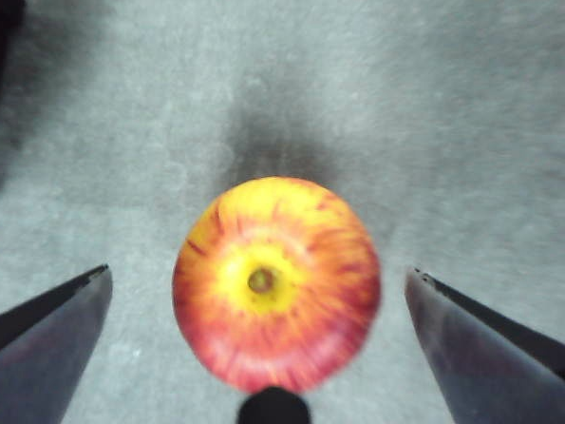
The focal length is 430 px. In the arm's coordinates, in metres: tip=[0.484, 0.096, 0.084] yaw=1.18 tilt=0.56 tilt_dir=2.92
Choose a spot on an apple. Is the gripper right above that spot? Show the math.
Apple: pixel (275, 281)
Where the gripper would land: (268, 277)
Gap right in the picture ≈ 0.003 m
Gap up in the picture ≈ -0.001 m
Picture right, in the arm's axes = (cos(yaw), sin(yaw)) = (cos(1.18), sin(1.18)) = (0.381, 0.925)
Picture up, in the arm's axes = (-sin(yaw), cos(yaw)) = (-0.925, 0.381)
Move = gap right × picture right + gap up × picture up = 0.003 × (0.381, 0.925) + (-0.001) × (-0.925, 0.381) = (0.002, 0.002) m
Target = tip + move = (0.484, 0.096) + (0.002, 0.002) = (0.486, 0.098) m
Length of the move = √(0.002² + 0.002²) = 0.003 m
Lined up (within 0.02 m)? 0.003 < 0.02, so yes
